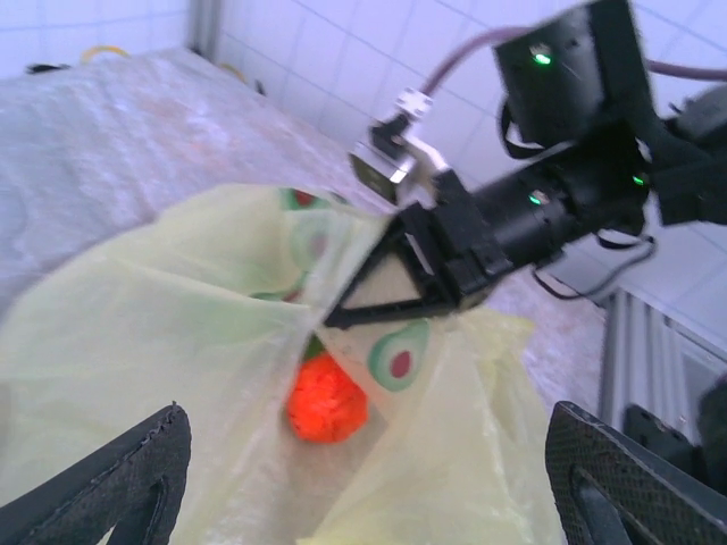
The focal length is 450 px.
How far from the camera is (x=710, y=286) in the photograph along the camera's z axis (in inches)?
22.48

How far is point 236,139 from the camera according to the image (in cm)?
54.5

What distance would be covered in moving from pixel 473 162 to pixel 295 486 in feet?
1.601

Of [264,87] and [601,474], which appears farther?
[264,87]

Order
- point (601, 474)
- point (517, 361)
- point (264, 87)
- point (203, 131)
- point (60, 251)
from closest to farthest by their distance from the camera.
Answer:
point (601, 474), point (60, 251), point (517, 361), point (203, 131), point (264, 87)

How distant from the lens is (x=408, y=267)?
0.261m

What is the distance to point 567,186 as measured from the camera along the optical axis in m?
0.247

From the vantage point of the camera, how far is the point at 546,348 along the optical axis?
48.3cm

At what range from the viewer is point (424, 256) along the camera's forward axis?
0.815 feet

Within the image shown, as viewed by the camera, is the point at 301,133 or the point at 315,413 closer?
the point at 315,413

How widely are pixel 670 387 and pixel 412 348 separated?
1.370ft

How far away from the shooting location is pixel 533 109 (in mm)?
236

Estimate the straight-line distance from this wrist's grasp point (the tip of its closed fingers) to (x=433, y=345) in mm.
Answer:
166

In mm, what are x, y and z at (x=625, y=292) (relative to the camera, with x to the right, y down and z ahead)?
(368, 25, 618)

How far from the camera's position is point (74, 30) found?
534 millimetres

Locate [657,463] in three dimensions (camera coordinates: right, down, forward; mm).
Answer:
(44, 28, 66)

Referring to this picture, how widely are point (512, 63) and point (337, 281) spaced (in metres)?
0.145

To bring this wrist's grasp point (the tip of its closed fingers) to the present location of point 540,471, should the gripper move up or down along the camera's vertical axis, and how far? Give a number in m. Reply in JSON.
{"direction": "down", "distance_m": 0.134}

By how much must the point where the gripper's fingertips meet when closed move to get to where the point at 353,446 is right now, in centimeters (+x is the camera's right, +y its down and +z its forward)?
(-0.8, 9.5, 23.5)

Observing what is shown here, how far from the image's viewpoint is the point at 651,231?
569 millimetres

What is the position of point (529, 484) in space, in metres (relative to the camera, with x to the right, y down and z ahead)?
(0.137, 0.172, 0.362)

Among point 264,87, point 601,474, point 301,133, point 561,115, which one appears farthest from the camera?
point 264,87

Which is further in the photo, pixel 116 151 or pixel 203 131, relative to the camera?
pixel 203 131

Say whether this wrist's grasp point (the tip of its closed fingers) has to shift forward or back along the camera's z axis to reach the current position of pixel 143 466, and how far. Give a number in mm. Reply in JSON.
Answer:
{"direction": "back", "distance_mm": 19}

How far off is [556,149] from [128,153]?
41.3cm

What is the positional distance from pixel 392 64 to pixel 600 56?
43.9cm

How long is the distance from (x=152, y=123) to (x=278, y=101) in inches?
10.20
